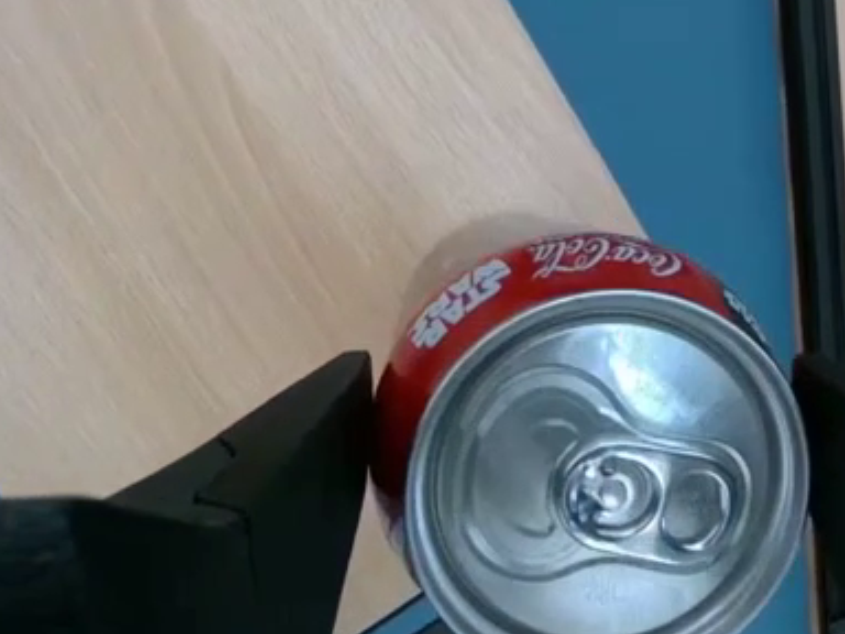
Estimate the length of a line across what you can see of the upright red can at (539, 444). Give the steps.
Real span: about 5.5 cm
Endpoints: (377, 444), (806, 444)
Apparent span = 806 - 377 = 429 px
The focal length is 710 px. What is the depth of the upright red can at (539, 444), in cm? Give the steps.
Depth = focal length * real span / apparent span = 710 * 5.5 / 429 = 9.1 cm
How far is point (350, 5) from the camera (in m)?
0.20
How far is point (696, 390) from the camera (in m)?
0.09
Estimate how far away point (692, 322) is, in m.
0.09
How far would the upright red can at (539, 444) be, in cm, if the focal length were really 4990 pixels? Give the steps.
Depth = focal length * real span / apparent span = 4990 * 5.5 / 429 = 64.0 cm
